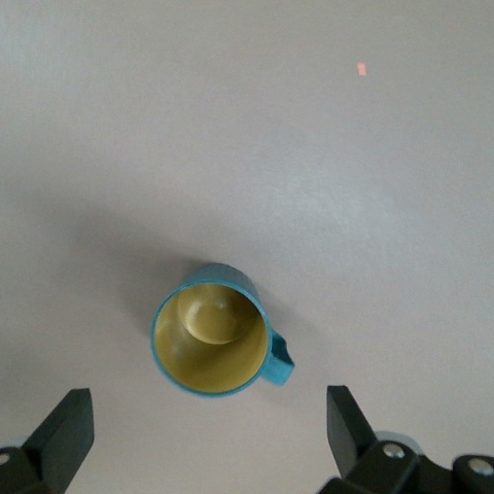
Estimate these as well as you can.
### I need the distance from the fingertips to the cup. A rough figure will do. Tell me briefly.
191 millimeters in a straight line.

